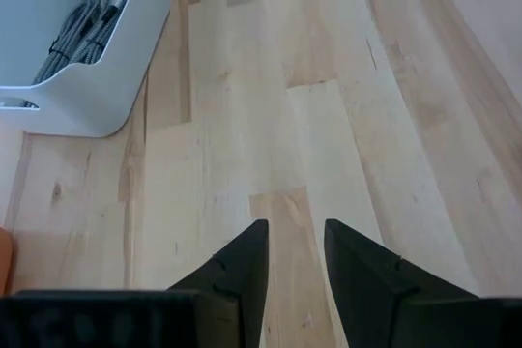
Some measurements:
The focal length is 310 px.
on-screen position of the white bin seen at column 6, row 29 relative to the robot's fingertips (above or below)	above
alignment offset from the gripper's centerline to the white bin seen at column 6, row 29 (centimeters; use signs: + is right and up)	(-25.9, 8.7)
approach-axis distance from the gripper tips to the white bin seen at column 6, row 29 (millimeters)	229
